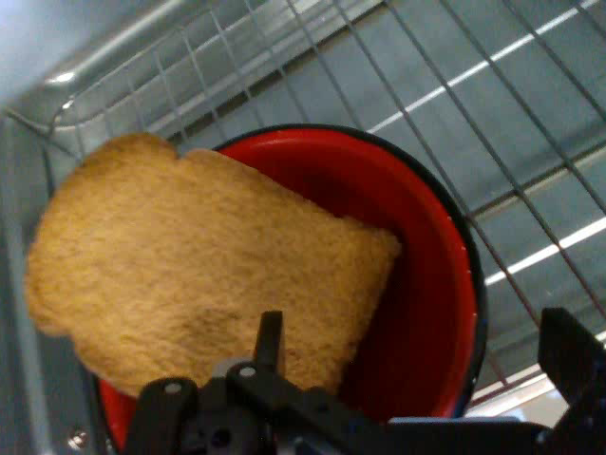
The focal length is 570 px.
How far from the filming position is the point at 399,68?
1.091ft

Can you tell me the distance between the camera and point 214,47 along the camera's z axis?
1.211 feet

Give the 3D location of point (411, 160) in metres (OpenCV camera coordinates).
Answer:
(0.040, -0.025, 0.210)

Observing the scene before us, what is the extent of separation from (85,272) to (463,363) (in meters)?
0.14

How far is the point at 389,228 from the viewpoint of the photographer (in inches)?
9.15

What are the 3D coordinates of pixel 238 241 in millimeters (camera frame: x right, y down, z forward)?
(-25, 6, 225)

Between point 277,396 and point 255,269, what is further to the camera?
point 255,269

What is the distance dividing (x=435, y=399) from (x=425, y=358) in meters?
0.03

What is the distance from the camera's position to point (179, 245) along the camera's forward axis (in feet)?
0.73

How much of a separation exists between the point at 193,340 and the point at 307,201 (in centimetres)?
7.0

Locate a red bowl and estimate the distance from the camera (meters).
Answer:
(417,248), 0.221 meters

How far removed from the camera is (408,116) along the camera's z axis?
0.31 metres

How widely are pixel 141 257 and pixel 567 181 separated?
20.1cm

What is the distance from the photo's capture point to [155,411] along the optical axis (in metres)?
0.12

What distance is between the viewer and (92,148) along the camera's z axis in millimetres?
384

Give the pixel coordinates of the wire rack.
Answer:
(531,143)

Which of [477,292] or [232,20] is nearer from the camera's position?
[477,292]

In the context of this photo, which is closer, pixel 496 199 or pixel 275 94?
pixel 496 199

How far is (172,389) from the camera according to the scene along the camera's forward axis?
126 millimetres
